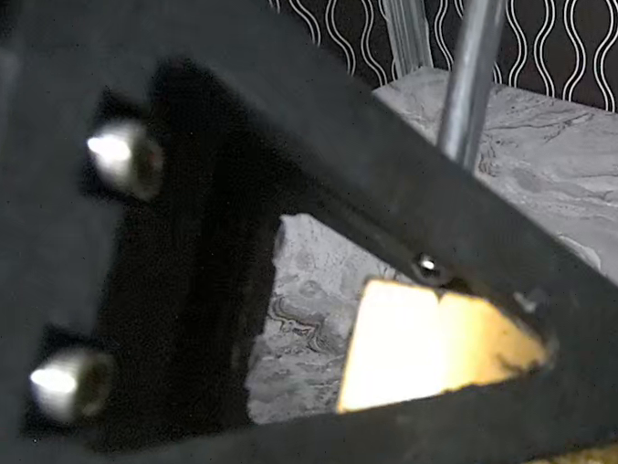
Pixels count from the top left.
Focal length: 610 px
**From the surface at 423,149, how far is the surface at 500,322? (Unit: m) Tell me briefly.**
~0.02 meters

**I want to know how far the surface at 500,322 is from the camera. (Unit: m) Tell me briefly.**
Estimated at 0.08 meters.

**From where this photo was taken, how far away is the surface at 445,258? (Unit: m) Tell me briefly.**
Somewhere near 0.07 meters.

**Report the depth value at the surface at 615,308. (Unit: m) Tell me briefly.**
The surface at 615,308 sits about 0.07 meters away.

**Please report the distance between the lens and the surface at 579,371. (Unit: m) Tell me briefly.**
0.07 meters.

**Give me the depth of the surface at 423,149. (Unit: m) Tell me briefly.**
It's about 0.07 meters away.

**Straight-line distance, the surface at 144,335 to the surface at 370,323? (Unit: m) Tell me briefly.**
They're about 0.03 meters apart.

